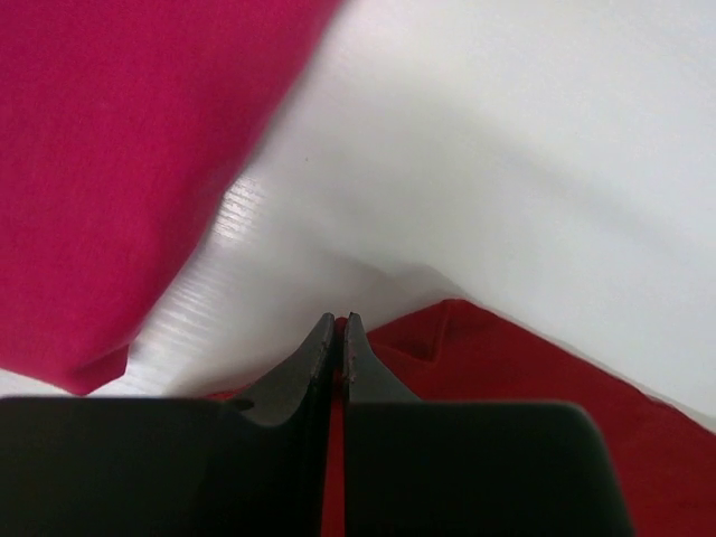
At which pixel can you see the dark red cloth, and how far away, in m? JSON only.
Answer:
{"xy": [503, 370], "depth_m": 0.197}

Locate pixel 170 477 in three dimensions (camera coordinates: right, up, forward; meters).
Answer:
(-0.013, -0.014, 0.031)

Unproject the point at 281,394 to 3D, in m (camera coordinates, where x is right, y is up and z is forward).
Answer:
(-0.014, -0.023, 0.082)

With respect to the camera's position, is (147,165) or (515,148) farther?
(515,148)

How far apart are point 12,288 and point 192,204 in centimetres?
5.6

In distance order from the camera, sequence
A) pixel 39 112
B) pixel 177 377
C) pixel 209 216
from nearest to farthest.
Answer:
pixel 39 112 → pixel 209 216 → pixel 177 377

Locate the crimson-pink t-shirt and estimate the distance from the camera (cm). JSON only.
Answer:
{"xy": [113, 147], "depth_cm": 12.3}

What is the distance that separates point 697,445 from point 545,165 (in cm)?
16.5

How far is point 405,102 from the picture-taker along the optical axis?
0.558 ft

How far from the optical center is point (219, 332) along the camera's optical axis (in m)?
0.174

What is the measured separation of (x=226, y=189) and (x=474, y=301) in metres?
0.112

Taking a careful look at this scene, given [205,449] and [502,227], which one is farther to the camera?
[502,227]

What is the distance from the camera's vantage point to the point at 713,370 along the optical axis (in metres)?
0.219

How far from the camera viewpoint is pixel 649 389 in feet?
0.703

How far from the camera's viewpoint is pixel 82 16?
0.393ft

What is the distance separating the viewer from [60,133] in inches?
4.72

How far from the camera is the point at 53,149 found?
120mm

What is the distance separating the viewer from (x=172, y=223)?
0.135 m

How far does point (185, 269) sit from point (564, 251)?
0.159 meters
